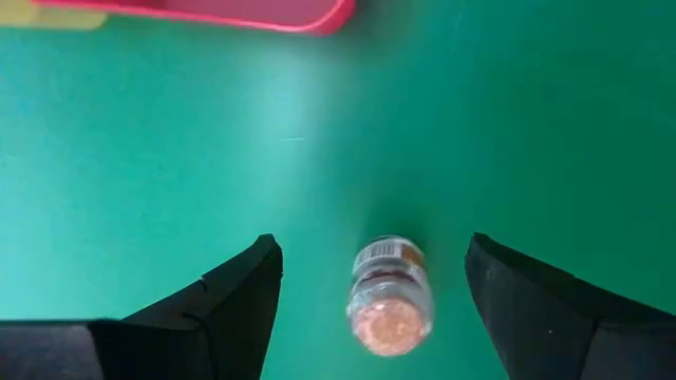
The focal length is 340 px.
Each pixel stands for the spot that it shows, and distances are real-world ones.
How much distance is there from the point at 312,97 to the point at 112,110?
4.67 inches

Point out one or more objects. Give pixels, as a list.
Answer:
- tiny clear jar [390, 298]

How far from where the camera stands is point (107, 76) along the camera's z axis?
191 mm

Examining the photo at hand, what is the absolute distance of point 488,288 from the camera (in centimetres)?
9.1

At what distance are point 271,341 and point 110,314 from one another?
0.401 ft

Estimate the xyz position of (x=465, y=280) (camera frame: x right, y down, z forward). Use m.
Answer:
(0.074, 0.052, 0.205)

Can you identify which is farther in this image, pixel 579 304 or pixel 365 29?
pixel 365 29

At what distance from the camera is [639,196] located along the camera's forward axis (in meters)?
0.177

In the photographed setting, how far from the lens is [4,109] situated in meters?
0.205

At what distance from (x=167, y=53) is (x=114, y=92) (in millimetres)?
41

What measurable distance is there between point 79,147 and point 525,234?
0.270 m

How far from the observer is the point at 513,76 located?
0.167 m

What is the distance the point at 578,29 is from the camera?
0.157 metres

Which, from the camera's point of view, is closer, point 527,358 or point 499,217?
point 527,358

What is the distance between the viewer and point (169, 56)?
183 mm

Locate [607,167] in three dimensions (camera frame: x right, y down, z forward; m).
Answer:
(0.137, -0.013, 0.174)

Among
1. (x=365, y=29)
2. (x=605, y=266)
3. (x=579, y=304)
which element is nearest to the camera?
(x=579, y=304)

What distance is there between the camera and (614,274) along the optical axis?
7.57 inches
